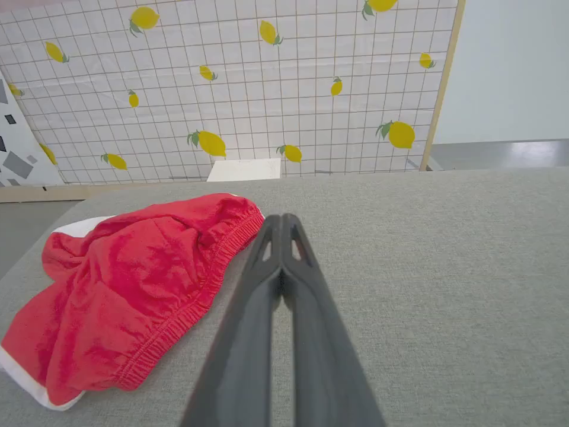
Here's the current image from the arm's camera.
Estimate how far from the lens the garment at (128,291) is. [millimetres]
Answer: 219 millimetres
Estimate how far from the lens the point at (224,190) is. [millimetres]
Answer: 424 millimetres
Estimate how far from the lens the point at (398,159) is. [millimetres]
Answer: 943 millimetres
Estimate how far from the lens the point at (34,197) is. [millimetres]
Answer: 1053 millimetres
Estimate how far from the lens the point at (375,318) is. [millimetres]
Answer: 239 millimetres
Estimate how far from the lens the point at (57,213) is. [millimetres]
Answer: 1013 millimetres
